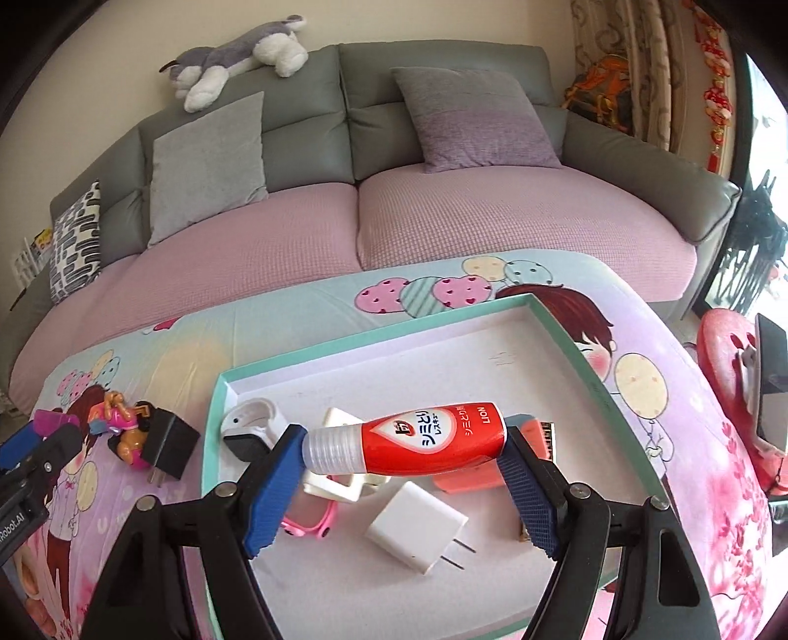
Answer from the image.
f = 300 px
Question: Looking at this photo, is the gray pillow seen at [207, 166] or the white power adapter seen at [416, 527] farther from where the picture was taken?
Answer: gray pillow

